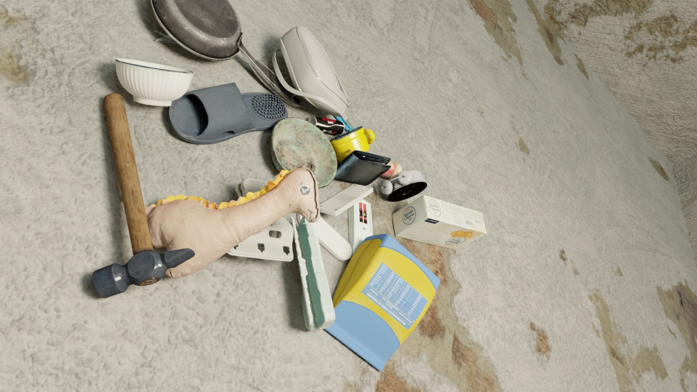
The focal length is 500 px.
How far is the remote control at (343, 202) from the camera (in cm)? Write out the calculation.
Edges: (324, 213), (369, 186)
Real span across the line of sight: about 10.7 cm
Span in the image = sqrt((369 - 324)^2 + (213 - 186)^2) = 52 px
Depth = focal length * real span / span in the image = 500 * 10.7 / 52 = 102.9 cm
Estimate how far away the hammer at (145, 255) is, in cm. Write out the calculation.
Edges: (103, 97), (181, 264)
Real span across the line of sight: about 26.8 cm
Span in the image = sqrt((181 - 103)^2 + (264 - 97)^2) = 184 px
Depth = focal length * real span / span in the image = 500 * 26.8 / 184 = 72.8 cm
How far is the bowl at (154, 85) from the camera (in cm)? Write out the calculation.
Edges: (115, 69), (191, 83)
Real span across the line of sight: about 12.5 cm
Span in the image = sqrt((191 - 115)^2 + (83 - 69)^2) = 77 px
Depth = focal length * real span / span in the image = 500 * 12.5 / 77 = 81.2 cm
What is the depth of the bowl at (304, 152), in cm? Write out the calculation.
Edges: (271, 136), (337, 164)
Real span across the line of sight: about 14.3 cm
Span in the image = sqrt((337 - 271)^2 + (164 - 136)^2) = 72 px
Depth = focal length * real span / span in the image = 500 * 14.3 / 72 = 99.3 cm
